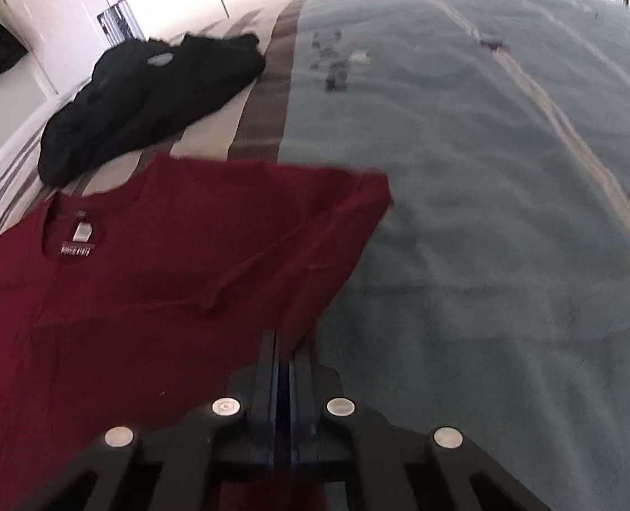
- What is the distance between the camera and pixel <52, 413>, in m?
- Around 0.136m.
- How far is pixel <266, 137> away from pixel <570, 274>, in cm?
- I'd say 23.1cm.
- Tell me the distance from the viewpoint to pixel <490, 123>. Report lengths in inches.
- Pixel <490, 123> sits about 8.8in away.
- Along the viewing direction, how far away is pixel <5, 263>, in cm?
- Roughly 24.4cm.
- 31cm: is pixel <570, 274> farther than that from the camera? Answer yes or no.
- No
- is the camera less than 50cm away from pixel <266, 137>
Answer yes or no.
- Yes
